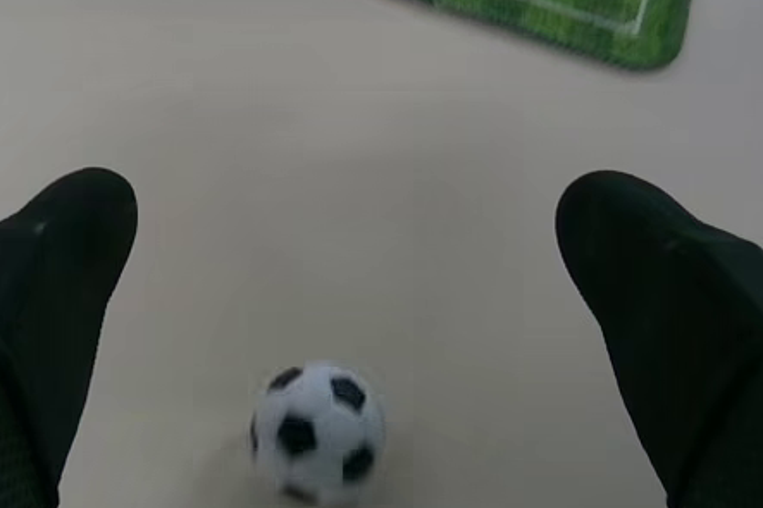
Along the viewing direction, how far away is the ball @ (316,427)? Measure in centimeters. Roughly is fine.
Roughly 11 cm.
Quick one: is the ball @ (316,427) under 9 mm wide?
No.
